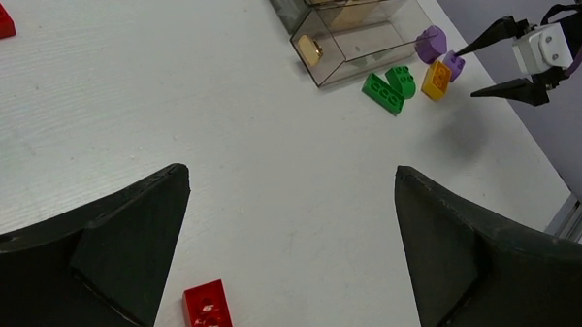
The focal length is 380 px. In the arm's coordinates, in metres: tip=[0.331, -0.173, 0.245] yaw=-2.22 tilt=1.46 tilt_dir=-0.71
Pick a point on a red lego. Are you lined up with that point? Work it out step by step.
Red lego: pixel (208, 317)
Going straight down, the gripper lands at: (169, 278)
Offset right in the image ≈ 0.031 m
Offset up in the image ≈ -0.031 m
Image right, in the arm's axes = (cos(yaw), sin(yaw)) = (cos(-2.22), sin(-2.22)) = (-0.605, -0.797)
Image up, in the arm's axes = (-sin(yaw), cos(yaw)) = (0.797, -0.605)
Move = offset right × image right + offset up × image up = 0.031 × (-0.605, -0.797) + (-0.031) × (0.797, -0.605) = (-0.043, -0.006) m
Goal = tip + move = (0.331, -0.173) + (-0.043, -0.006) = (0.288, -0.179) m
Length of the move = √((-0.043)² + (-0.006)²) = 0.043 m
Lined up (within 0.02 m)? 0.043 ≥ 0.02, so no
